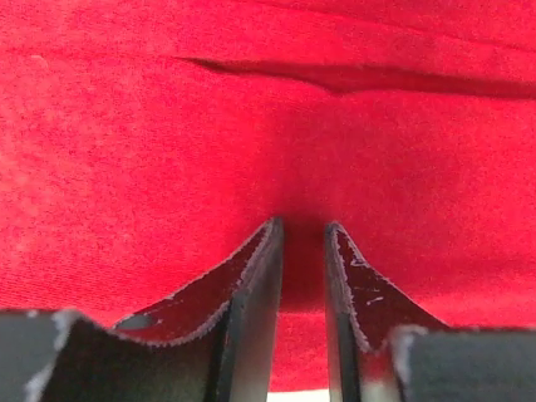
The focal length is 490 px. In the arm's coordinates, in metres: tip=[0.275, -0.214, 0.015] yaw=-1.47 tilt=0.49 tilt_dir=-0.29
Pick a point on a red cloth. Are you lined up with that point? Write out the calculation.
Red cloth: at (466, 67)
Where the gripper would land: (300, 229)
Gap right in the image ≈ 0.046 m
Gap up in the image ≈ 0.049 m
Image right, in the arm's axes = (cos(yaw), sin(yaw)) = (cos(-1.47), sin(-1.47)) = (0.101, -0.995)
Image up, in the arm's axes = (-sin(yaw), cos(yaw)) = (0.995, 0.101)
Move = gap right * image right + gap up * image up = 0.046 * (0.101, -0.995) + 0.049 * (0.995, 0.101) = (0.053, -0.041) m
Target = tip + move = (0.275, -0.214) + (0.053, -0.041) = (0.328, -0.255) m
Distance to move = sqrt(0.053^2 + (-0.041)^2) = 0.067 m
Lined up (within 0.02 m)? 0.067 >= 0.02, so no
